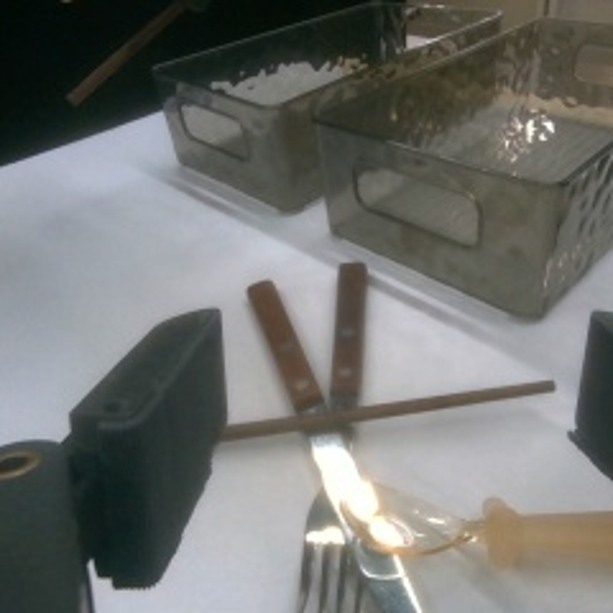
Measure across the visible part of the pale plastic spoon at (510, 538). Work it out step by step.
Actual size ≈ 1.8 cm
Edges: (507, 567), (513, 511)
Apparent size = √((513 − 507)² + (567 − 511)²) = 56 px
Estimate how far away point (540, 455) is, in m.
0.219
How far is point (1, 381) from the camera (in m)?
0.280
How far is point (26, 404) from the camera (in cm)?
26.5
